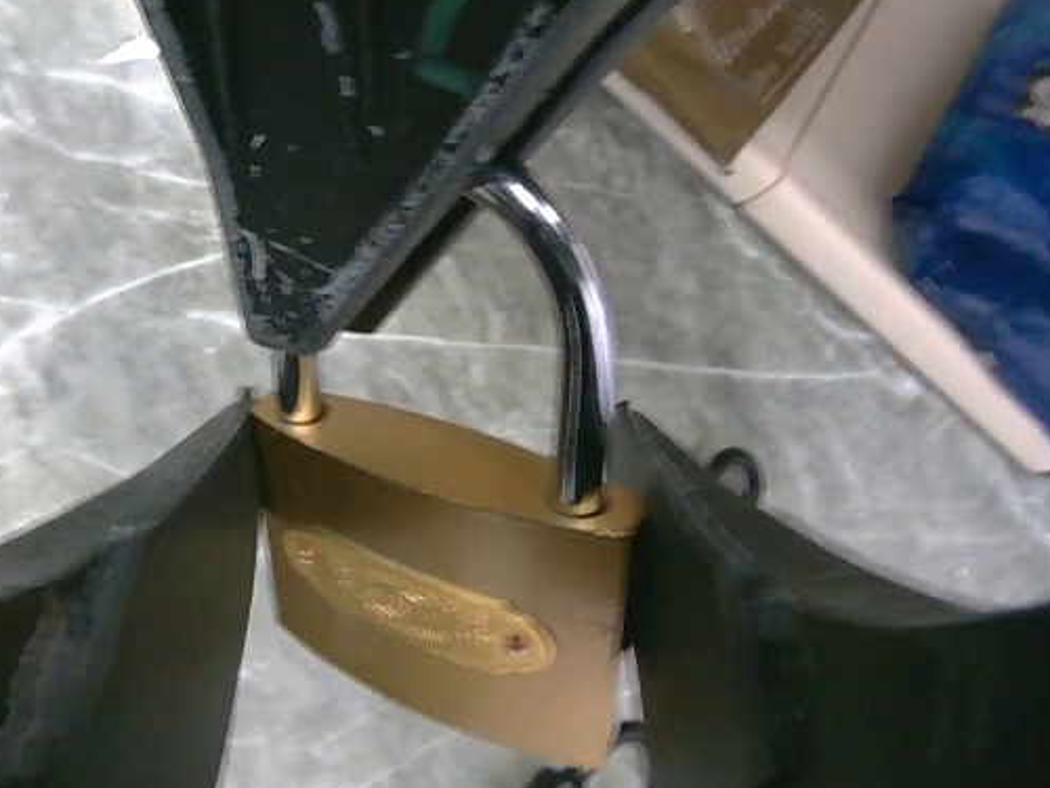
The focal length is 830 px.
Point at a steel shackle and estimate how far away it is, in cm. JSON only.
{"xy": [580, 330], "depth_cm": 10.6}
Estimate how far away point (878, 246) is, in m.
0.384
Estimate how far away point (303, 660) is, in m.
0.306
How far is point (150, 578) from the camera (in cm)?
9.2
